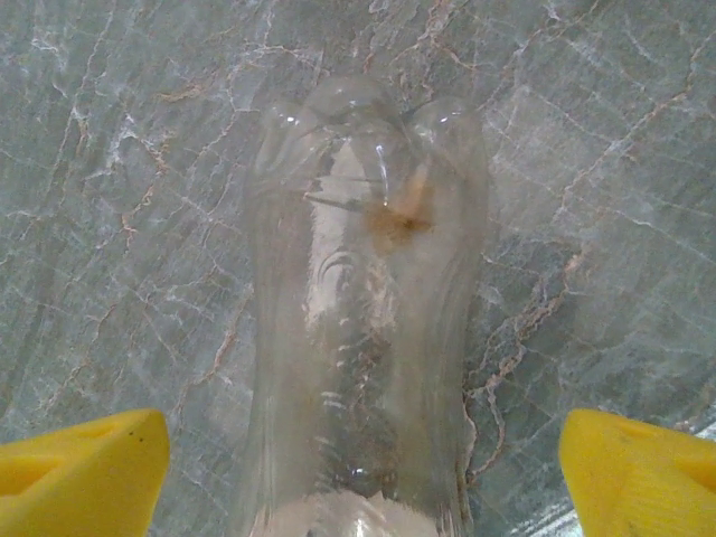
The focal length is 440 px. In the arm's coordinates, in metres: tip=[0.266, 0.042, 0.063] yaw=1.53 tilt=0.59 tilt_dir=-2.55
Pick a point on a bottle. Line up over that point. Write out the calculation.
Bottle: at (366, 198)
Going straight down, the gripper lands at: (406, 389)
Error right in the picture ~ -0.011 m
Error up in the picture ~ 0.056 m
Picture right, in the arm's axes = (cos(yaw), sin(yaw)) = (cos(1.53), sin(1.53)) = (0.041, 0.999)
Picture up, in the arm's axes = (-sin(yaw), cos(yaw)) = (-0.999, 0.041)
Move = error right * picture right + error up * picture up = -0.011 * (0.041, 0.999) + 0.056 * (-0.999, 0.041) = (-0.056, -0.009) m
Target = tip + move = (0.266, 0.042) + (-0.056, -0.009) = (0.210, 0.033) m
Distance to move = sqrt((-0.056)**2 + (-0.009)**2) = 0.057 m
Already lined up (within 0.02 m)? 0.057 >= 0.02, so no
